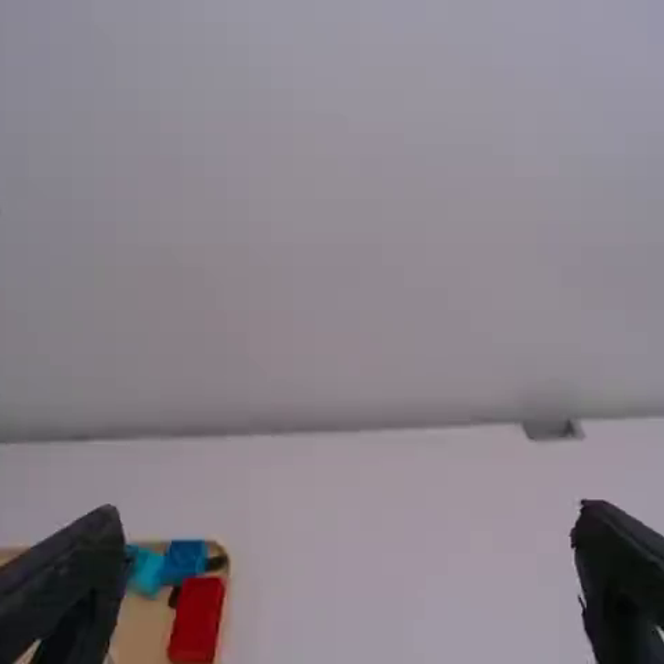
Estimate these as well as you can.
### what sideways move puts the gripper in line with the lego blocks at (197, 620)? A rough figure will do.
Left by 12 cm.

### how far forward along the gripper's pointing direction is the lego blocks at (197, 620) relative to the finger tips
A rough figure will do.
22 cm.

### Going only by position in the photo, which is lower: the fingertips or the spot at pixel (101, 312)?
The fingertips.

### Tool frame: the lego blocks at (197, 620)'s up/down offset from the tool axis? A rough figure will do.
Down by 33 cm.

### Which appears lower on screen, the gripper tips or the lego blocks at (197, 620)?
The lego blocks at (197, 620).

